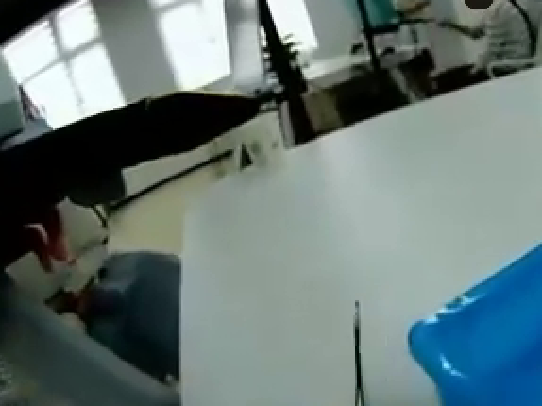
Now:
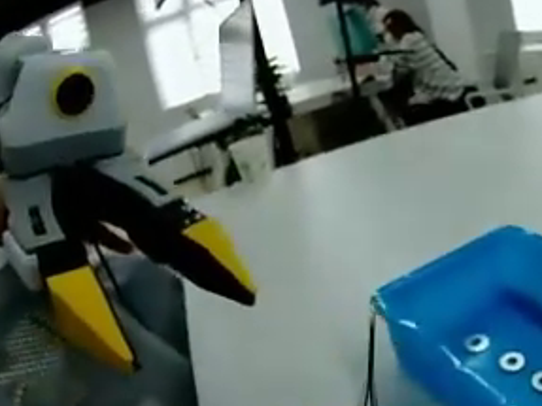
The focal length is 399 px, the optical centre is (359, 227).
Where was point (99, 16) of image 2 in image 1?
[108, 5]
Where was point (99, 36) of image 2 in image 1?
[109, 26]
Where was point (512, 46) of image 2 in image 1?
[536, 13]
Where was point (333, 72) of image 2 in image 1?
[351, 46]
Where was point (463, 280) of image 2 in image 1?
[532, 297]
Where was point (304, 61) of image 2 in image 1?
[322, 37]
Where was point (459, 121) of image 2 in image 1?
[486, 90]
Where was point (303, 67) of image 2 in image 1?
[320, 43]
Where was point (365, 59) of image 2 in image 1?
[384, 30]
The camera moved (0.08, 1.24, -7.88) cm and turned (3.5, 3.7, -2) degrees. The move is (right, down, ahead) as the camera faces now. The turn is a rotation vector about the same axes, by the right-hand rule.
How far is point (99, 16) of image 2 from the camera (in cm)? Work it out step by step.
Same point in image 1: (108, 5)
Lens distortion: too large to triangulate
Depth ≈ 307.9 cm
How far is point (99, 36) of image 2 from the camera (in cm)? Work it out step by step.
Same point in image 1: (109, 26)
Lens distortion: too large to triangulate
Depth ≈ 316.4 cm
